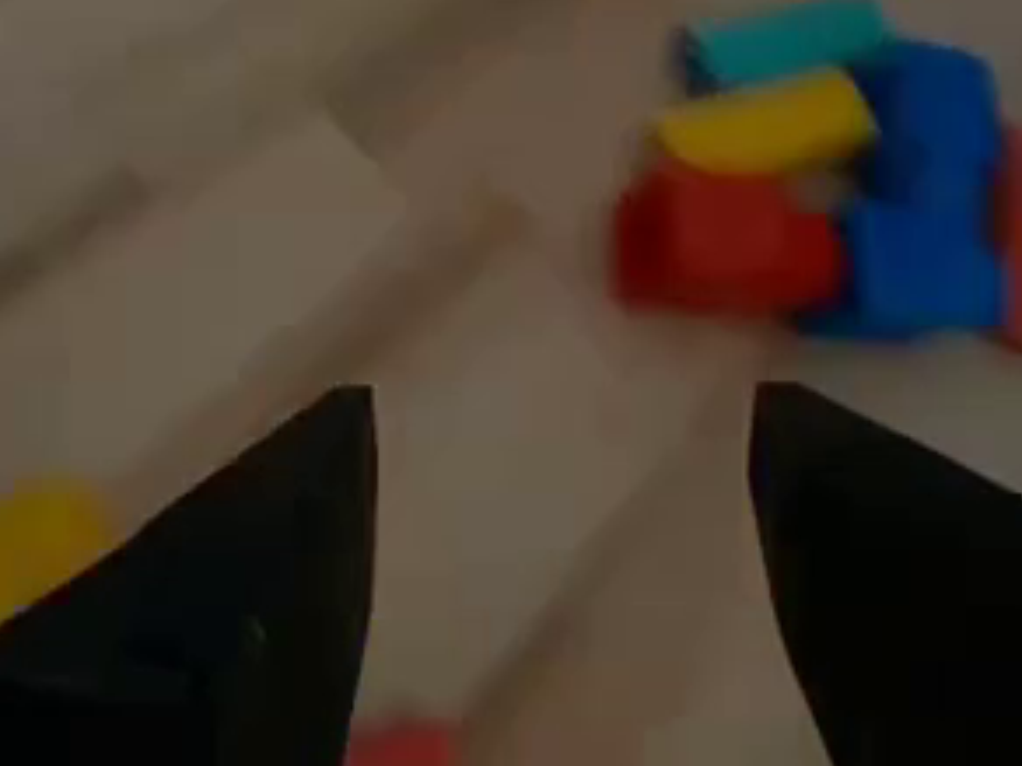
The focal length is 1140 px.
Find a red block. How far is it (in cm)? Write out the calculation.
Position in the image: (722, 250)
Edges: (612, 228), (842, 253)
Size in pixels = √((842 - 612)² + (253 - 228)²) = 231 px
Physical size ≈ 6.3 cm
Depth = focal length × physical size / size in pixels = 1140 × 6.3 / 231 = 31.1 cm
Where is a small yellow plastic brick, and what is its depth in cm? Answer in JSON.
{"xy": [778, 127], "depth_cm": 33.8}
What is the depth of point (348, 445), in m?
0.088
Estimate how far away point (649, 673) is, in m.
0.282
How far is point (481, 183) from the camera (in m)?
0.315
